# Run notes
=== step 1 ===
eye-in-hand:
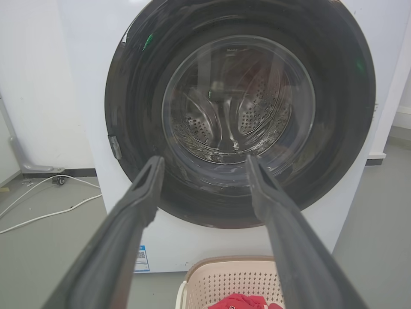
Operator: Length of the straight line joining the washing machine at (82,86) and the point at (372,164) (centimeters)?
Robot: around 144.4 centimeters
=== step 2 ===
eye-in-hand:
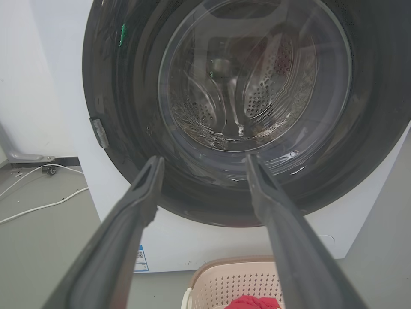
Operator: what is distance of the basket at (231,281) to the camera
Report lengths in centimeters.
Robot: around 47.8 centimeters
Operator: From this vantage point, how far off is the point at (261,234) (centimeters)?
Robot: around 49.3 centimeters
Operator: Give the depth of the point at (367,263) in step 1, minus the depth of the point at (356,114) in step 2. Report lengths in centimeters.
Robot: 32.6 centimeters
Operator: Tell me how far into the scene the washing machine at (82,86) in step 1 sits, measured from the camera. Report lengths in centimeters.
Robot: around 38.0 centimeters
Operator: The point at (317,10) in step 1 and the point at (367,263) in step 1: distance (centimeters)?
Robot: around 75.7 centimeters
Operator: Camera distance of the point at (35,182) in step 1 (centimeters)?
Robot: around 111.6 centimeters
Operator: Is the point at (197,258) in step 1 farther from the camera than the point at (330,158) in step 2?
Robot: yes
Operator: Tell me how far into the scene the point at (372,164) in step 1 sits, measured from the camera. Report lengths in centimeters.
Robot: around 117.6 centimeters
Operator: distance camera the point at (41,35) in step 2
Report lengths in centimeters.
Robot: around 27.4 centimeters
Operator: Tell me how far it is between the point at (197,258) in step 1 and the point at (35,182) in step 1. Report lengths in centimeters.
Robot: around 104.1 centimeters
